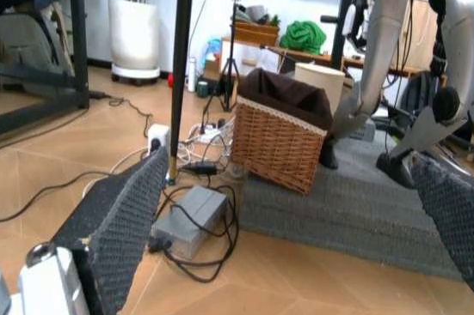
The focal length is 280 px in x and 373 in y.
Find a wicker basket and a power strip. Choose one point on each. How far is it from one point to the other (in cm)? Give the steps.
Wicker basket: at (276, 146), depth ~ 93.6 cm
Power strip: at (206, 204), depth ~ 94.4 cm
Offset across the image ~ 28.2 cm
Depth offset = 94.4 - 93.6 = 0.8 cm
Distance = sqrt(offset across the image**2 + depth offset**2) = sqrt(28.2**2 + 0.8**2) = 28.2 cm
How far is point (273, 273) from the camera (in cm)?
80.9
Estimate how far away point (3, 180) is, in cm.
97.8
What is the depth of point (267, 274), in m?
0.805
